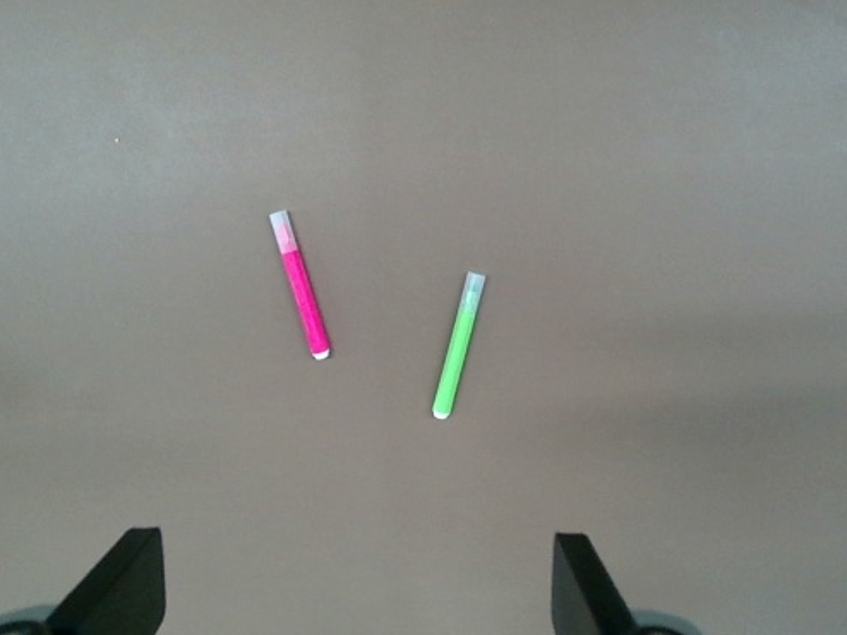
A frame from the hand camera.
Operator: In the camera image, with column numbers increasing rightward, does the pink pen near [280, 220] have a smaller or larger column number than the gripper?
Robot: smaller
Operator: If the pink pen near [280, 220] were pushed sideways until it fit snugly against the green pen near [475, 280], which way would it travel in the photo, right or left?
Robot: right
